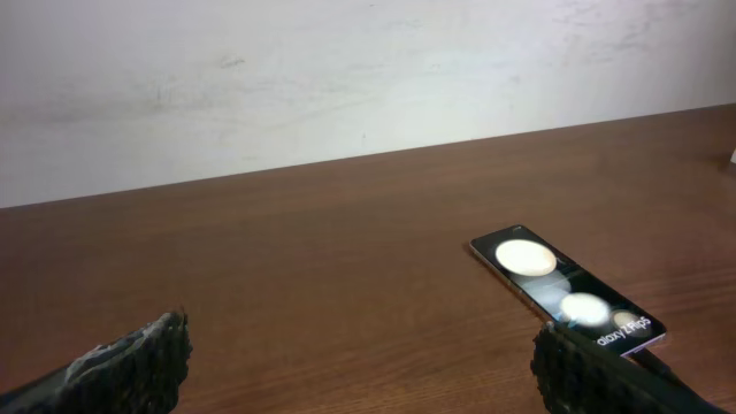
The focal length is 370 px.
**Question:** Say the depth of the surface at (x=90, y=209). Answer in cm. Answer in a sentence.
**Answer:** The estimated depth of the surface at (x=90, y=209) from the camera is 53.6cm.

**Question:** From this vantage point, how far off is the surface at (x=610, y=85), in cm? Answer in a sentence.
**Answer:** From the lens, the surface at (x=610, y=85) is about 65.9cm away.

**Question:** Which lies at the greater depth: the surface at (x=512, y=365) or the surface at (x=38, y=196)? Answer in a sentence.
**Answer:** Given the surface at (x=512, y=365) and the surface at (x=38, y=196), the farther one from the lens is the surface at (x=38, y=196).

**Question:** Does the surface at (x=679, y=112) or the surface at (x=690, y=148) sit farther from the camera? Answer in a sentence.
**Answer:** Comparing the surface at (x=679, y=112) with the surface at (x=690, y=148), the object at greater depth is the surface at (x=679, y=112).

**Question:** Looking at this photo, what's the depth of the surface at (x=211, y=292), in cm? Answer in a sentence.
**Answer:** The surface at (x=211, y=292) is at a depth of 36.8cm.

